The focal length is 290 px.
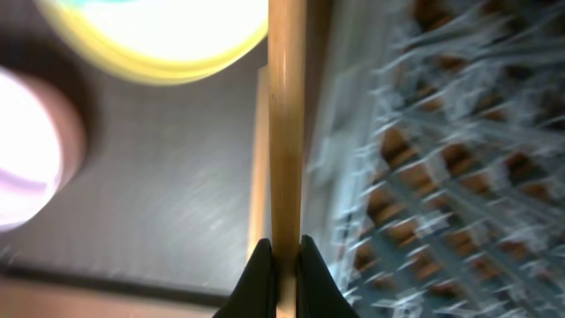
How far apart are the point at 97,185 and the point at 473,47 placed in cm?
33.1

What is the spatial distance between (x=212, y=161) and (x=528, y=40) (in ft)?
0.867

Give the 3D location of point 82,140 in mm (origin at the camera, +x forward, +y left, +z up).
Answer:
(244, 169, 15)

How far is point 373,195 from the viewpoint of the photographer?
24.9 centimetres

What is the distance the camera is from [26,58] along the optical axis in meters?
0.230

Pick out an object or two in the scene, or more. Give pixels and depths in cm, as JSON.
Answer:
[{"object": "wooden chopstick", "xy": [284, 124], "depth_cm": 7.4}]

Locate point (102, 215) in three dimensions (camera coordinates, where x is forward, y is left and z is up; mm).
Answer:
(264, 165, -54)

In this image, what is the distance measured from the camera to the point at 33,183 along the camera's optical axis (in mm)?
253

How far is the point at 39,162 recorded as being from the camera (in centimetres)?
24.9

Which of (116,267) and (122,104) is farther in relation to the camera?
(116,267)

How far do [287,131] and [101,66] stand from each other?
0.225m

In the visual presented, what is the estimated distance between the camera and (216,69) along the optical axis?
0.229m

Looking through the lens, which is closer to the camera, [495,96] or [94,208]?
[495,96]

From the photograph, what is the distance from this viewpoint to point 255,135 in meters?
0.244

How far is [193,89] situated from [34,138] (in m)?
0.145

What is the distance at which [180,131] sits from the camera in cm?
24.3

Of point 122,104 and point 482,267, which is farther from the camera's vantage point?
point 482,267

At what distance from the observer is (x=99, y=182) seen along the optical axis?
10.08 inches
